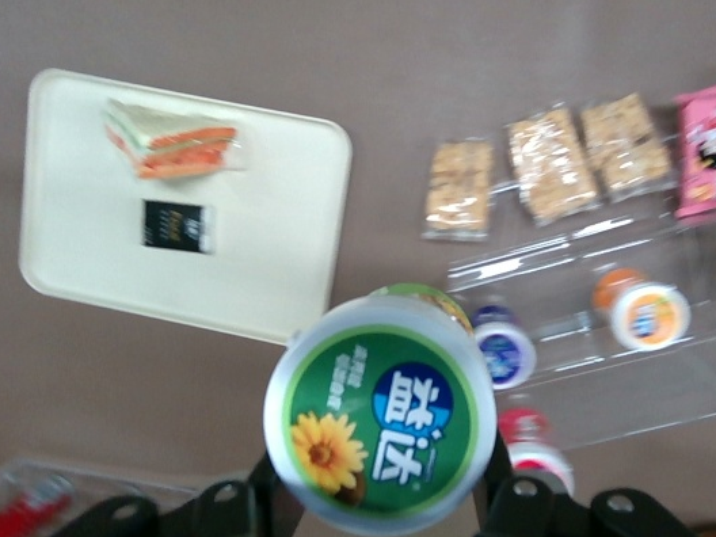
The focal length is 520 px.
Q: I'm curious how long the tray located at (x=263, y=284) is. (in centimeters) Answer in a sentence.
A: The physical length of the tray located at (x=263, y=284) comes to roughly 38.8 centimeters.
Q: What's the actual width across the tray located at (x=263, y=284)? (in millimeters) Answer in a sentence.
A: The tray located at (x=263, y=284) is roughly 266 millimeters across.
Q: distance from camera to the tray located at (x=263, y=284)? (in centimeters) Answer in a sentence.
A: The distance between the lens and the tray located at (x=263, y=284) is 61.7 centimeters.
